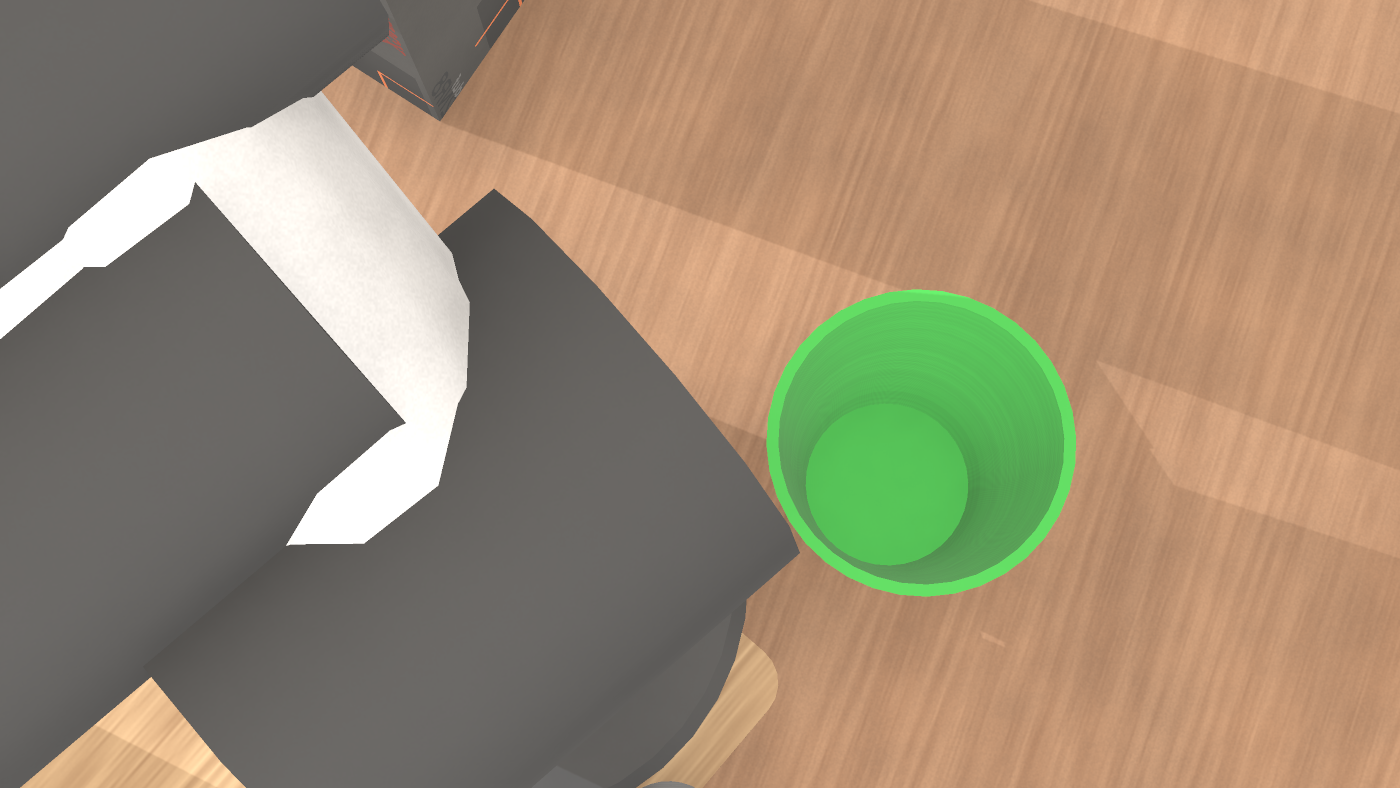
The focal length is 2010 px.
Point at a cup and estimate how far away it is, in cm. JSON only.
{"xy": [921, 442], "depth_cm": 60.2}
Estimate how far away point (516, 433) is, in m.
0.393
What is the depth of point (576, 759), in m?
0.556
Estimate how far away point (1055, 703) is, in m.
0.594
